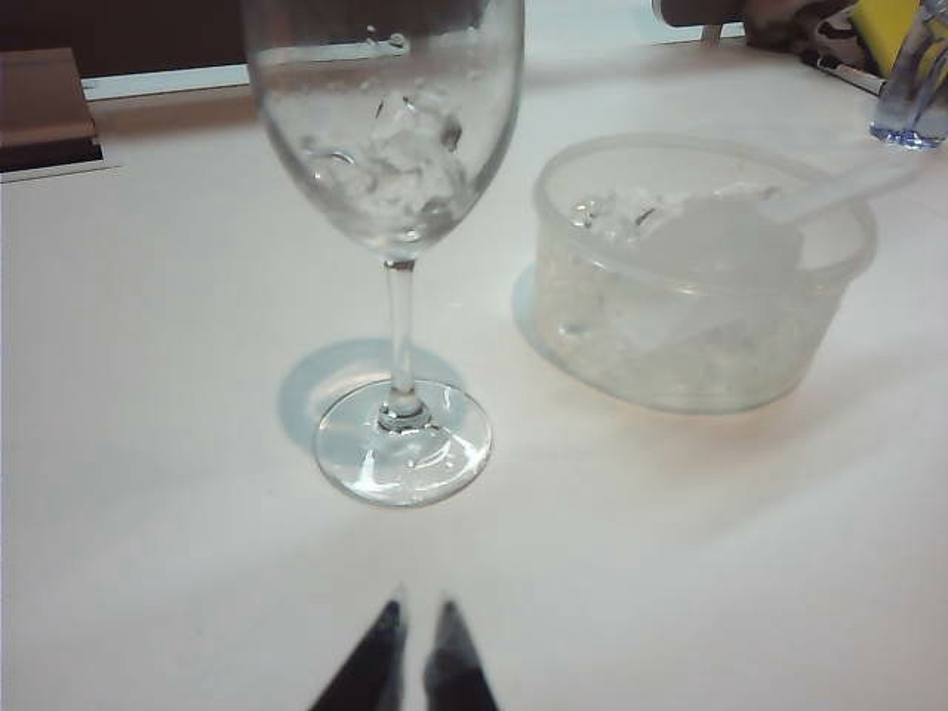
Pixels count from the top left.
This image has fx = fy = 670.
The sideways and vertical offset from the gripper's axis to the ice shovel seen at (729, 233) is 13 centimetres right and 3 centimetres down.
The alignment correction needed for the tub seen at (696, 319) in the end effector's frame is 9 centimetres right and 4 centimetres down.
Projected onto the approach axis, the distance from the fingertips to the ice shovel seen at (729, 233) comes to 26 centimetres.
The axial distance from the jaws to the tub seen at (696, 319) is 18 centimetres.
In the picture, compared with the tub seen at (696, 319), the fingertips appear lower.
